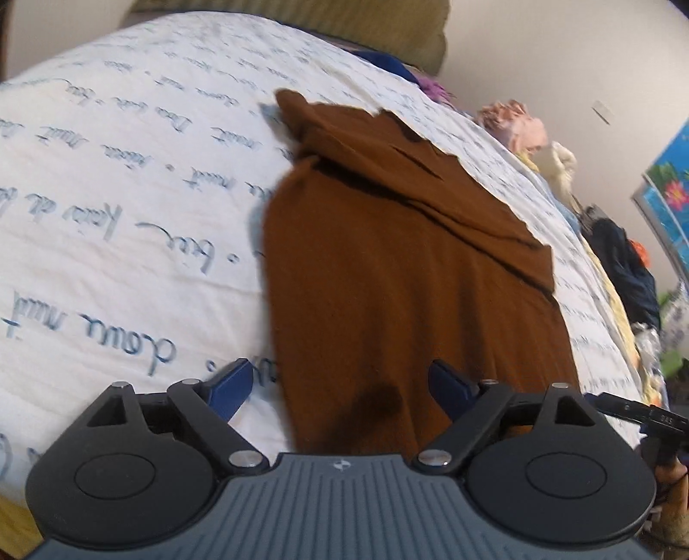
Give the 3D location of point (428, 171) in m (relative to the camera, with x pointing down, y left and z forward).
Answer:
(-0.148, -0.112, 0.389)

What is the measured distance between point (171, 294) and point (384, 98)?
60.9 centimetres

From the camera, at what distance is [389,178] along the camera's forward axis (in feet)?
0.992

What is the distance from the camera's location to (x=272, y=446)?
0.132 m

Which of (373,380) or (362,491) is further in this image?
(373,380)

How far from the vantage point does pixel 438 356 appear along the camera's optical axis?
0.687 feet

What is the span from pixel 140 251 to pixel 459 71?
8.584 ft

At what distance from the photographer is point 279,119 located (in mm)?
310

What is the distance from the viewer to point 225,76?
30.9 cm

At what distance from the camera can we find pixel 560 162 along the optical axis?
0.904m

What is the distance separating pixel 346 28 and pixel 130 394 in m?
1.623

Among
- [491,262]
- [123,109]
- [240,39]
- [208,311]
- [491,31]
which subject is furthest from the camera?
[491,31]

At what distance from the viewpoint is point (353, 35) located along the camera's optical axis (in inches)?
47.90

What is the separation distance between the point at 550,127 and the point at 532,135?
110.5cm

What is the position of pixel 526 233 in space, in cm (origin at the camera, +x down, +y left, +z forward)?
(-8.8, -30.9, 47.0)

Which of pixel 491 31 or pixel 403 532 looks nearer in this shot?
pixel 403 532

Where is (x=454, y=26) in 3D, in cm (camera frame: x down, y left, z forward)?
(-189.9, -82.9, 168.2)

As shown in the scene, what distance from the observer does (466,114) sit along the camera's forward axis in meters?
1.435

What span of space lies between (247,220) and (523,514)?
8.17 inches

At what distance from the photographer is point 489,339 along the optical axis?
0.827ft

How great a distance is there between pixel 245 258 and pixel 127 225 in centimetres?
7.5

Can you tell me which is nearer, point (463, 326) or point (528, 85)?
point (463, 326)

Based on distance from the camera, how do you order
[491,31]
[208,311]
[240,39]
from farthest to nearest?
[491,31], [240,39], [208,311]
